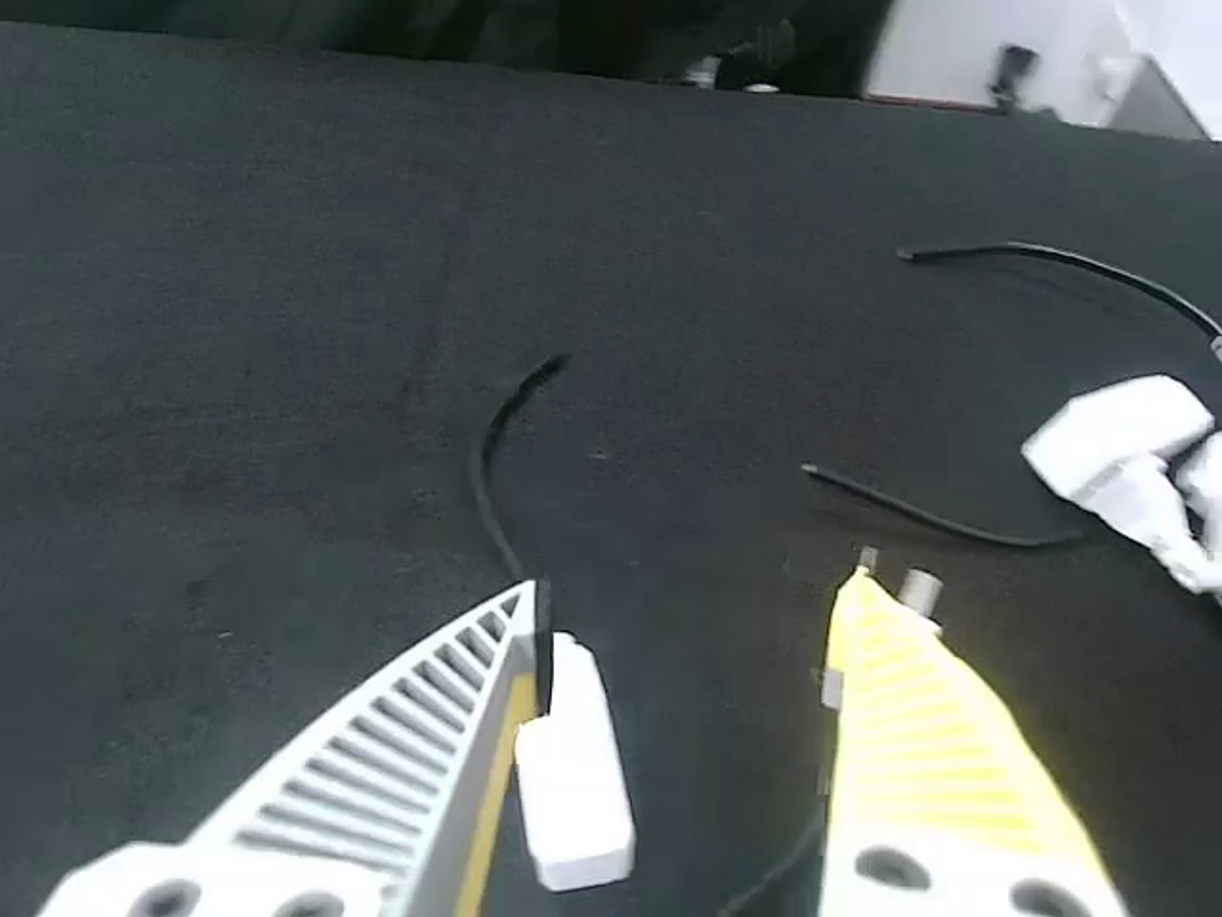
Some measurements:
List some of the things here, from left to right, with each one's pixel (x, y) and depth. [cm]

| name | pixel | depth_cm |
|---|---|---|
| white plastic connector | [579, 824] | 18.1 |
| black cable | [969, 532] | 26.1 |
| white plastic block | [1095, 432] | 25.3 |
| white plastic connector | [1106, 451] | 25.1 |
| black cable | [1146, 285] | 33.1 |

